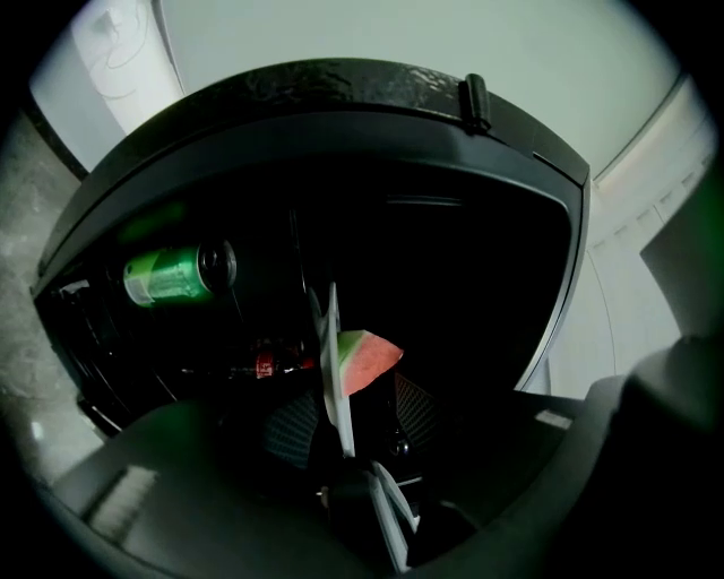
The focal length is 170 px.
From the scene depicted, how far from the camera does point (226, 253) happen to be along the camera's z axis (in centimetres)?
11.7

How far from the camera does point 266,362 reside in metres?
0.225

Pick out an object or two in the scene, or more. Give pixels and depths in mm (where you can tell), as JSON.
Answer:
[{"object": "green can", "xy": [170, 275]}, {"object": "plate", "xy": [335, 373]}, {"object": "slice", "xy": [368, 360]}, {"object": "red can", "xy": [266, 365], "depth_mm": 223}]

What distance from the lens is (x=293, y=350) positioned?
25.8 cm

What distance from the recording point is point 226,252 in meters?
0.116
